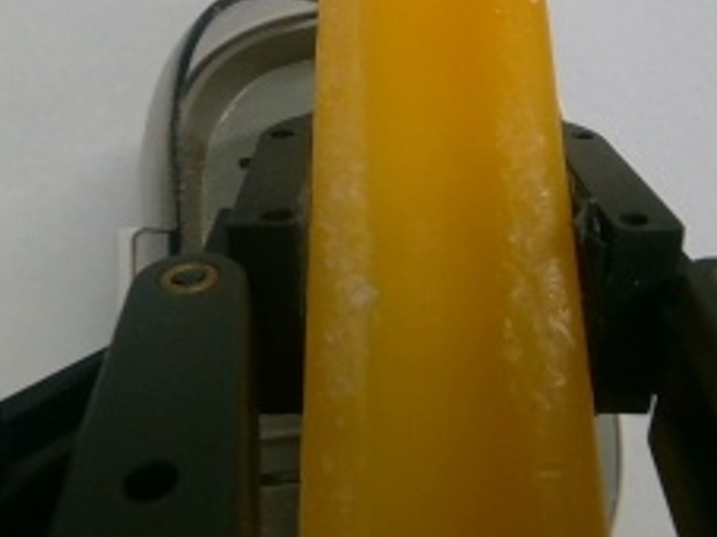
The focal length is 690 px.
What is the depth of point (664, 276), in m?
0.079
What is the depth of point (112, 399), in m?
0.058
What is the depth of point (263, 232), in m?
0.081
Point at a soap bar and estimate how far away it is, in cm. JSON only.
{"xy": [450, 443], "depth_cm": 7.4}
